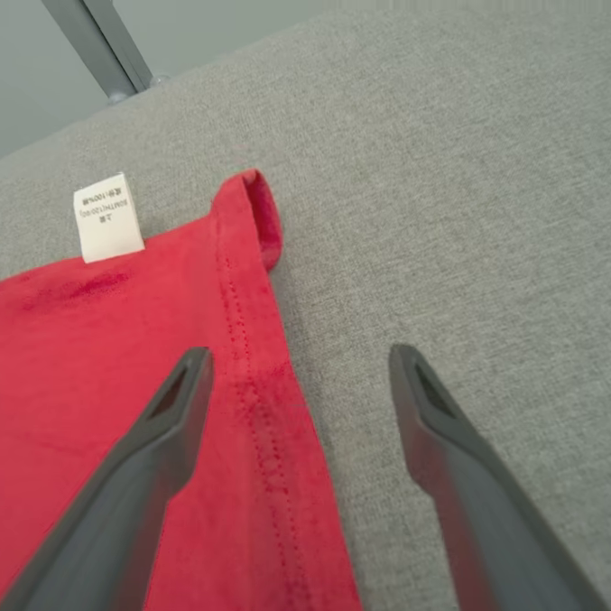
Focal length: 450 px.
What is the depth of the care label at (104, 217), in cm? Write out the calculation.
Physical span ≈ 3.2 cm
Edges: (96, 183), (114, 256)
Span in the image = √((114 - 96)² + (256 - 183)²) = 75 px
Distance = focal length · physical span / span in the image = 450 · 3.2 / 75 = 19.2 cm
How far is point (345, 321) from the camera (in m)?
0.15
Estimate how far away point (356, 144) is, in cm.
19.6
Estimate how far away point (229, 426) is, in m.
0.13
